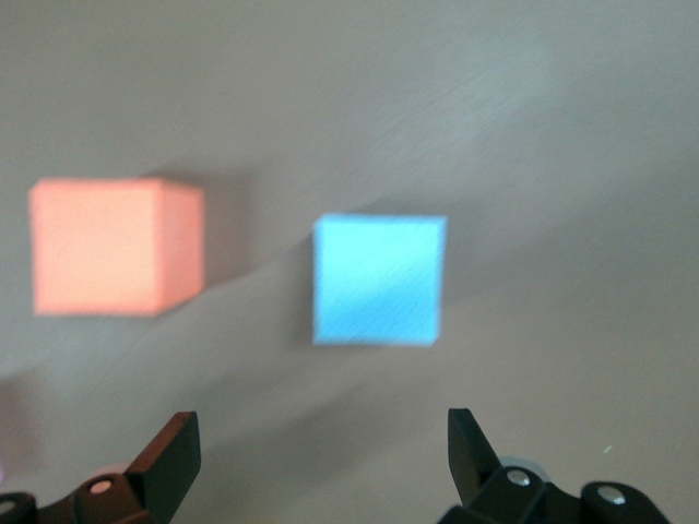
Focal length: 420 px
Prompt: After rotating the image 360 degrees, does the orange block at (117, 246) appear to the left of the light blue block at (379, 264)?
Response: yes

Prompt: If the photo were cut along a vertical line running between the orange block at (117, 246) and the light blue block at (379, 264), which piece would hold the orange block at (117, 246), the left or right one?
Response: left

